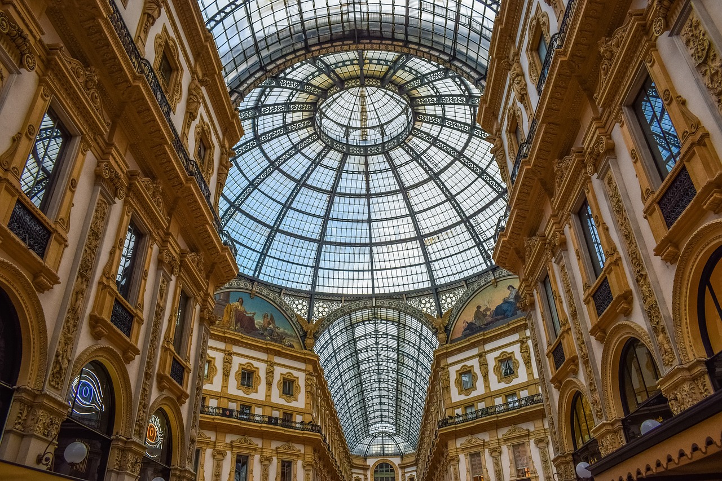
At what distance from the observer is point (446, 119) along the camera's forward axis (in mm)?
40500

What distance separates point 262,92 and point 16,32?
27242mm

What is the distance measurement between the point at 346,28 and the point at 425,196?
18984 millimetres

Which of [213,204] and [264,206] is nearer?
[213,204]

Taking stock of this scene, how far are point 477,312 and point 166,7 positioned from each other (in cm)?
3311

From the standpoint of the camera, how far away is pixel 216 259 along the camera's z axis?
2133 cm

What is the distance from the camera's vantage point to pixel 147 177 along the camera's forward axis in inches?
618

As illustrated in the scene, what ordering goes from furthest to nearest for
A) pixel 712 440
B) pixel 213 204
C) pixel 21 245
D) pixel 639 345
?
1. pixel 213 204
2. pixel 639 345
3. pixel 21 245
4. pixel 712 440

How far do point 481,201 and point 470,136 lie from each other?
6.07 m

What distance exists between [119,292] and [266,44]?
1932 cm

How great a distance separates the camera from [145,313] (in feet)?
51.1

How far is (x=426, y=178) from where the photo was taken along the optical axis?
149 feet

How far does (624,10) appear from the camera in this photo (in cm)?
1191

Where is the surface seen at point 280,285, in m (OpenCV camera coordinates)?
(-7.18, 3.98, 45.41)

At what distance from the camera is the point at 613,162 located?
41.9 feet

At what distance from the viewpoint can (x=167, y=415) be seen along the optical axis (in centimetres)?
1698

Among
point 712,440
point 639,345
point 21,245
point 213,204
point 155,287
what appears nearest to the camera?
point 712,440

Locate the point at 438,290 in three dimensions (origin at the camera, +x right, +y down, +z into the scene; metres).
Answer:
(7.13, 4.56, 46.72)

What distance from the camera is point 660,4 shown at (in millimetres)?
9898

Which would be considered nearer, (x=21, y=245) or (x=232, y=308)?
(x=21, y=245)

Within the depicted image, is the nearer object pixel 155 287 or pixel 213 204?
pixel 155 287

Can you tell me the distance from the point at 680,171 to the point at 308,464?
1322 inches

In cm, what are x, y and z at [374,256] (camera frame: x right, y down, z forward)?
(134, 153, 4916)
